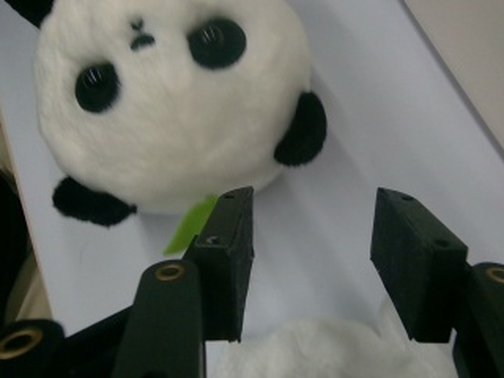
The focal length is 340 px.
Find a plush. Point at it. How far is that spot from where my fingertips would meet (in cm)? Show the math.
Where the fingertips would meet: pixel (307, 209), depth ≈ 11.2 cm
Plush: pixel (181, 111), depth ≈ 13.5 cm
Forward = object depth − fingertip depth = 13.5 − 11.2 = 2.3 cm
Right of the fingertips ≈ -4.8 cm
Down from the fingertips ≈ -3.7 cm
Straight-line distance = √(forward² + right² + down²) = √(2.3² + (-4.8)² + (-3.7)²) = 6.5 cm
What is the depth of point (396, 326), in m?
0.174
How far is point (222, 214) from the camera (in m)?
0.090
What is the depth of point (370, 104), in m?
0.232
